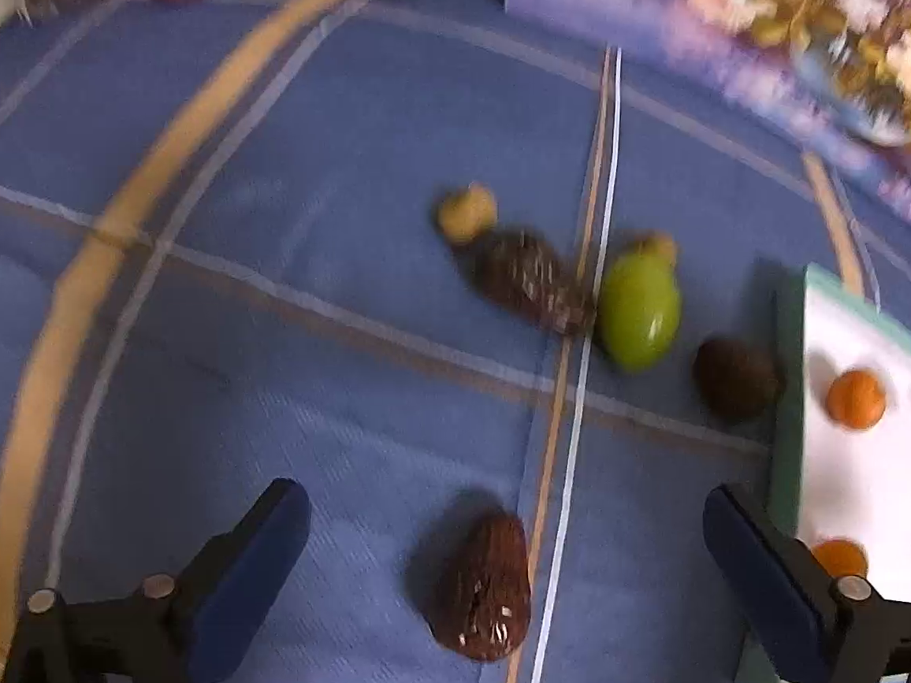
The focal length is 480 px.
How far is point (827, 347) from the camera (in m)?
0.256
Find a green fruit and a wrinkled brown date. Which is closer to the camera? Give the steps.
Green fruit: pixel (637, 311), depth ≈ 19.2 cm
Wrinkled brown date: pixel (480, 617), depth ≈ 13.5 cm
Compare the depths: 13.5 < 19.2
Closer to the camera: wrinkled brown date
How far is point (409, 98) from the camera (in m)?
0.243
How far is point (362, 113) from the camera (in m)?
0.231
